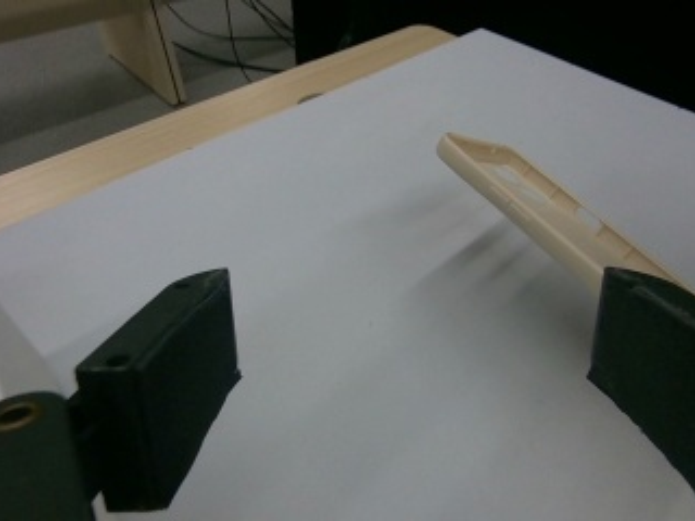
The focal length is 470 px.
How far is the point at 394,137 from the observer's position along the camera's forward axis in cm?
41.0

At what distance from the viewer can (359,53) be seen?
0.566 metres

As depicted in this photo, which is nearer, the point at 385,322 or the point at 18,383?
the point at 18,383

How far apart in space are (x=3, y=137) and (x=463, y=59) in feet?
5.458

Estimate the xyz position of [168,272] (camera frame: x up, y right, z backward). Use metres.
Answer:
(-0.008, -0.113, -0.308)

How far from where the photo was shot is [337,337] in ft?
0.901

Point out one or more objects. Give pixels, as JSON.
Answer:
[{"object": "case", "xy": [537, 205]}]

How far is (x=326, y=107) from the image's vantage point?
44.3 cm

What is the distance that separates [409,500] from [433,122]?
32.1 centimetres

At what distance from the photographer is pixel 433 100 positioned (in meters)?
0.452

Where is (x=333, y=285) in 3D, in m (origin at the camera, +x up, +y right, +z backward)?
(-0.016, -0.008, -0.301)

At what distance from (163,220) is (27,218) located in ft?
0.403

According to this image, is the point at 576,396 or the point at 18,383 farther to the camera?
the point at 576,396

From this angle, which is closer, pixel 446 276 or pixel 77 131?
pixel 446 276

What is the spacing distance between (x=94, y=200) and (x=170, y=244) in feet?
0.254

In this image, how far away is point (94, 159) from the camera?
0.425 meters

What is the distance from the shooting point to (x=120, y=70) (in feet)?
6.212

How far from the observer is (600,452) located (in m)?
0.227
